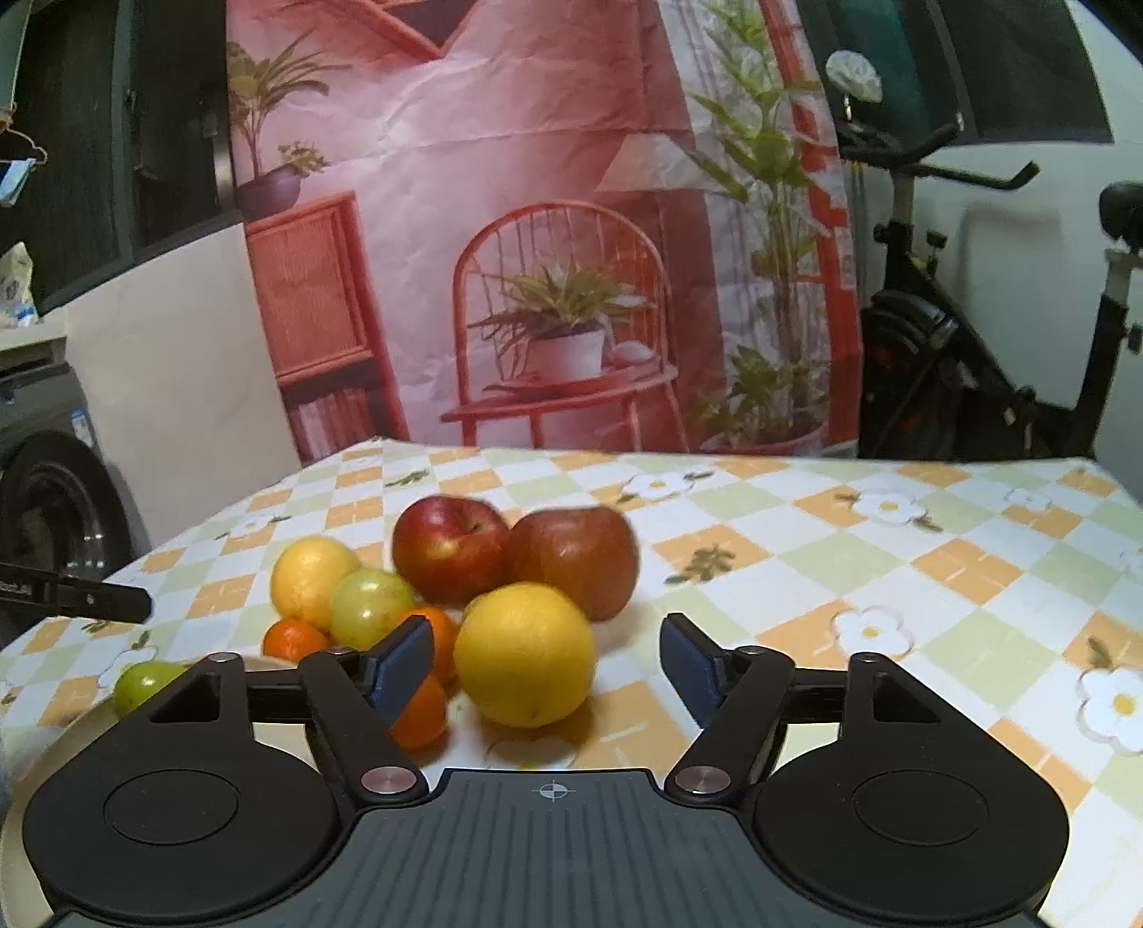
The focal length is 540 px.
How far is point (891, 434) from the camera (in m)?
1.121
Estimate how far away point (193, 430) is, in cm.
108.0
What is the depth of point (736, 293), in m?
0.968
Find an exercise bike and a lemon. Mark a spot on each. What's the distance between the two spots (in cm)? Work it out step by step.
Exercise bike: at (938, 397), depth ≈ 94.6 cm
Lemon: at (526, 646), depth ≈ 18.3 cm
Difference in the image plane ≈ 92.7 cm
Depth difference = 94.6 - 18.3 = 76.3 cm
Distance = √(difference in the image plane² + depth difference²) = √(92.7² + 76.3²) = 120.1 cm
